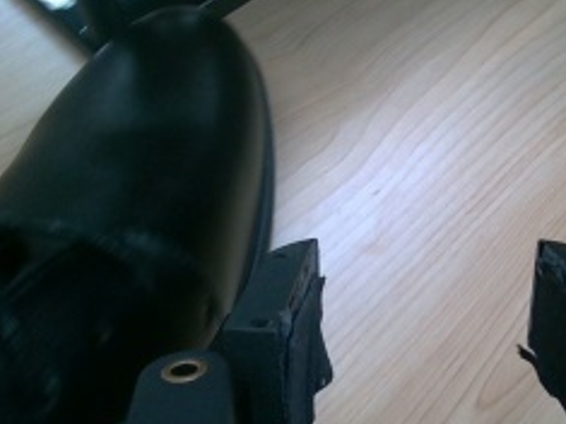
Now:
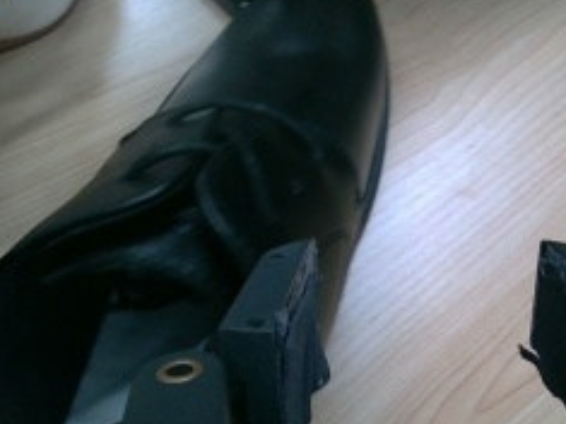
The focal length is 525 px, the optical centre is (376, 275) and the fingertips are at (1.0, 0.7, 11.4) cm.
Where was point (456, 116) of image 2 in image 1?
[358, 159]
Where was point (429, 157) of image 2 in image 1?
[330, 210]
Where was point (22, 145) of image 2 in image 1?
out of view
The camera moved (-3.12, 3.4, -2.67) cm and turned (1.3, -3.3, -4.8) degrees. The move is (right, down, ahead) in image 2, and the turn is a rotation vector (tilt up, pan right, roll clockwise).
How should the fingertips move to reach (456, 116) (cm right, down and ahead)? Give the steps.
Match in image 1: (358, 159)
Lens distortion: small
With the camera's turn undone = (358, 159) rotated by (-1.3, 3.3, 4.8) degrees = (397, 172)
Disparity in x = 397 - 456 = -59 px
Pixels from centre = 397 - 376 = 21 px
Depth = (focal length * move right - pixels from centre * move ahead) / disparity = (525 * (-3.12) - 21 * (-2.67)) / (-59) = (-1638 - (-56.07)) / (-59) = -1581.93 / (-59) = 26.8 cm
Right of the camera = (x - centre x) * depth / focal length = (456 - 376) * 26.8 / 525 = 4.1 cm
Down from the camera = (y - centre y) * depth / focal length = (116 - 275) * 26.8 / 525 = -8.1 cm
From the fingertips = (right, down, depth) - fingertips = (4.1, -8.1, 26.8) - (1.0, 0.7, 11.4) = (3.1, -8.8, 15.4) cm
If I closed now, would that point be between the fingertips? no
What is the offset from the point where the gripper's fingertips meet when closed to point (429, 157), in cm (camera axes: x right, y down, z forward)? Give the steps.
Match in image 1: (330, 210)
Lens distortion: small
With the camera's turn undone = (330, 210) rotated by (-1.3, 3.3, 4.8) degrees = (365, 220)
Disparity in x = 365 - 429 = -64 px
Pixels from centre = 365 - 376 = -11 px
Depth = (focal length * move right - pixels from centre * move ahead) / disparity = (525 * (-3.12) - (-11) * (-2.67)) / (-64) = (-1638 - 29.37) / (-64) = -1667.37 / (-64) = 26.1 cm
Right of the camera = (x - centre x) * depth / focal length = (429 - 376) * 26.1 / 525 = 2.6 cm
Down from the camera = (y - centre y) * depth / focal length = (157 - 275) * 26.1 / 525 = -5.9 cm
From the fingertips = (right, down, depth) - fingertips = (2.6, -5.9, 26.1) - (1.0, 0.7, 11.4) = (1.6, -6.6, 14.7) cm
If I closed now, would that point be between the fingertips? no
